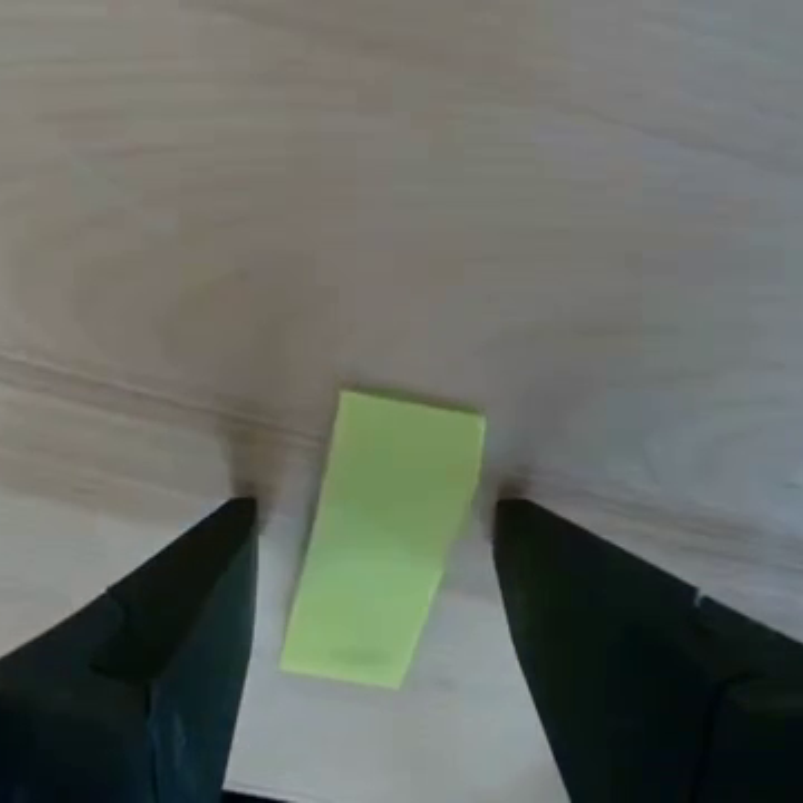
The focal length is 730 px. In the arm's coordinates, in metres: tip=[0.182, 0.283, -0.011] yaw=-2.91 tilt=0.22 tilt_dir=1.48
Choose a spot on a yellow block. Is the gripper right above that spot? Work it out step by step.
Yellow block: pixel (382, 536)
Where the gripper would land: (384, 528)
Gap right in the picture ≈ 0.000 m
Gap up in the picture ≈ 0.001 m
Picture right, in the arm's axes = (cos(yaw), sin(yaw)) = (cos(-2.91), sin(-2.91)) = (-0.973, -0.230)
Picture up, in the arm's axes = (-sin(yaw), cos(yaw)) = (0.230, -0.973)
Move = gap right * picture right + gap up * picture up = 0.000 * (-0.973, -0.230) + 0.001 * (0.230, -0.973) = (0.000, -0.001) m
Goal = tip + move = (0.182, 0.283) + (0.000, -0.001) = (0.182, 0.282) m
Length of the move = sqrt(0.000^2 + (-0.001)^2) = 0.001 m
Lined up (within 0.02 m)? 0.001 < 0.02, so yes
